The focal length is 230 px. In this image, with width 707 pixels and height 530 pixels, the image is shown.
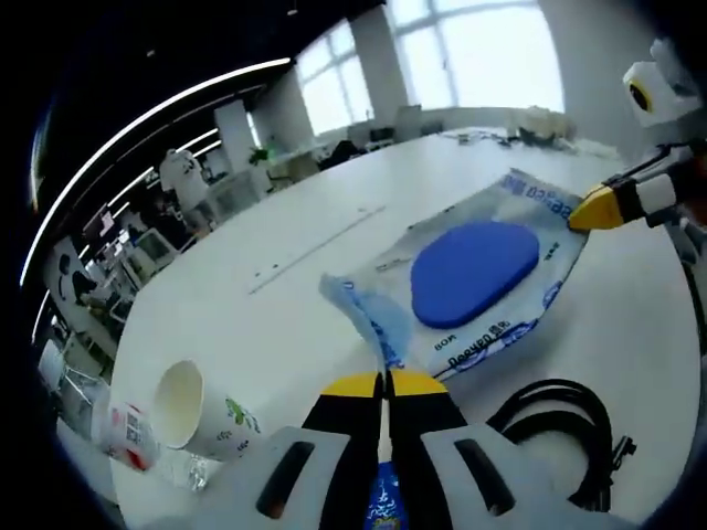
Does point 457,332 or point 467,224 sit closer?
point 457,332

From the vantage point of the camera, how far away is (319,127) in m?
3.616

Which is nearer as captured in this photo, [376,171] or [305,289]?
[305,289]

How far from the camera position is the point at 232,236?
1.882 ft

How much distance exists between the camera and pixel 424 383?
0.089 m

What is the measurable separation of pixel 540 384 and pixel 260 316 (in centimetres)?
30.3

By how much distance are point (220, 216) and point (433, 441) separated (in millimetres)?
2224

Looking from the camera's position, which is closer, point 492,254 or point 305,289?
point 492,254

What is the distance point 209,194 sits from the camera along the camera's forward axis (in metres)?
1.579

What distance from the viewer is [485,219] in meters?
0.184

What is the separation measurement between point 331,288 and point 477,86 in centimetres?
248.2

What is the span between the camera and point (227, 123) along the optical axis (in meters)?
3.683

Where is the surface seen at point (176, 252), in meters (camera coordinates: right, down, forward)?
(-1.740, -0.170, 1.466)

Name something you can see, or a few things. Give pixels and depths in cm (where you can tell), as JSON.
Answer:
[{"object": "white table", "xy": [276, 320], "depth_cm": 25.7}, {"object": "coiled black cable", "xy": [558, 433]}, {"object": "crumpled wrapper", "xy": [124, 433]}, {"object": "paper cup", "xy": [197, 411]}, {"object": "clear plastic bag", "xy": [381, 315]}, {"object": "small blue packet", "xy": [384, 499]}]

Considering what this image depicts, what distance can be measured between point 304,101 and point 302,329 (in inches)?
186.16

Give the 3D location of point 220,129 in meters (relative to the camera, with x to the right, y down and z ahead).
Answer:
(-3.514, -3.186, 3.637)

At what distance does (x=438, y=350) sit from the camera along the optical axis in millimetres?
130

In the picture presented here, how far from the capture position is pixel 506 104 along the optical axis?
4.896 feet
